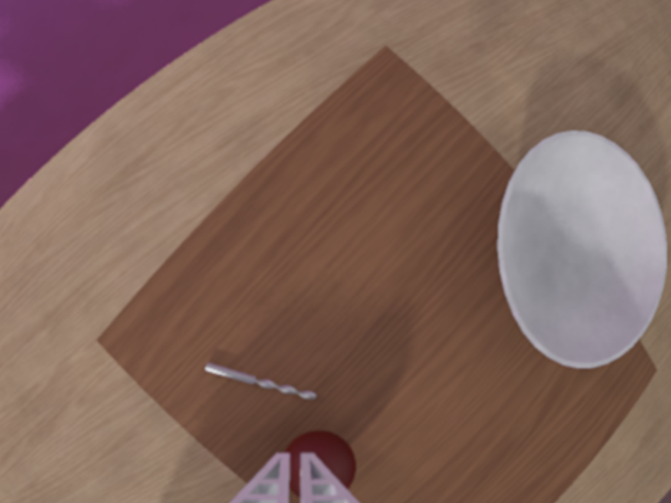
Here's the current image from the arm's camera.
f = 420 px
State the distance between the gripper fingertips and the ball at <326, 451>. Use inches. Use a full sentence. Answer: The straight-line distance between the gripper tips and the ball at <326, 451> is 2.8 in.
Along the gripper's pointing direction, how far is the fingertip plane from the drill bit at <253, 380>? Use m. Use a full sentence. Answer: Along the gripper's pointing direction, the drill bit at <253, 380> lies ahead of the fingertips by 0.094 m.
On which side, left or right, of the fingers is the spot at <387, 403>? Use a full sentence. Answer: To line up with the spot at <387, 403>, the gripper must shift right.
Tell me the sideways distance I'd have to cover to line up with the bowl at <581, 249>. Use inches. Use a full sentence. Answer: The arm's lateral step to align the jaws with the bowl at <581, 249> is 7.6 in right.
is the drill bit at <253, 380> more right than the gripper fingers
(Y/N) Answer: N
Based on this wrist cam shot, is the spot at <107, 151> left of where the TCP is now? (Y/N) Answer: Y
